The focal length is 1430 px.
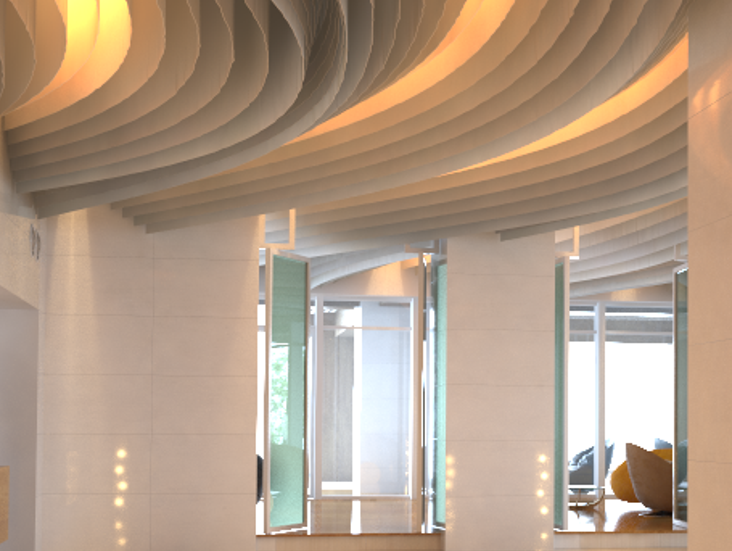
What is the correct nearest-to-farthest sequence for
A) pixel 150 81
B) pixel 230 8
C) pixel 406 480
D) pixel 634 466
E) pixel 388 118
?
pixel 230 8 < pixel 150 81 < pixel 388 118 < pixel 634 466 < pixel 406 480

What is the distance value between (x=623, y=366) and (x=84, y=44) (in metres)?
15.3

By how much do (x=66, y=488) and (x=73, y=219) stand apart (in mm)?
2924

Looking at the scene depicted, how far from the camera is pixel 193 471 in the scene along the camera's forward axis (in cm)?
1585

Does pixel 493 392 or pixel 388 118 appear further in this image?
pixel 493 392

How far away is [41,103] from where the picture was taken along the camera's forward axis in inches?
476

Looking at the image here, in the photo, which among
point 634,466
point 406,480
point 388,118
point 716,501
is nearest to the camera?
point 716,501

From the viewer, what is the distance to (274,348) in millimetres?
16258

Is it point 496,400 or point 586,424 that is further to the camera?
point 586,424

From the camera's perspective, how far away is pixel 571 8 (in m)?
8.12

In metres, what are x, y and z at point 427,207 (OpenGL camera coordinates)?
(0.67, 0.74, -15.57)

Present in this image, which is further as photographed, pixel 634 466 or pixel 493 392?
pixel 634 466

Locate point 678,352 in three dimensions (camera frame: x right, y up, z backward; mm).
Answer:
(3865, -942, -17410)

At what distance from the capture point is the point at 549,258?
53.2ft

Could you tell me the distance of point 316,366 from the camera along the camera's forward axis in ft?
76.4

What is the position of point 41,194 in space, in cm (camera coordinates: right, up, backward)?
(-319, 79, -1455)

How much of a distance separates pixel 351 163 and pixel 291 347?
4.38 meters

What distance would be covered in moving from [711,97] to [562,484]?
9.57 metres

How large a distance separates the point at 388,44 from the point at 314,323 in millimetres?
15008

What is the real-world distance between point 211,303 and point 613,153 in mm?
5490

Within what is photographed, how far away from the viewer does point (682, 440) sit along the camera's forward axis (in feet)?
55.9

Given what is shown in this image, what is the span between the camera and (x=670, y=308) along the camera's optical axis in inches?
954

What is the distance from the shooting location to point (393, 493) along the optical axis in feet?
76.8
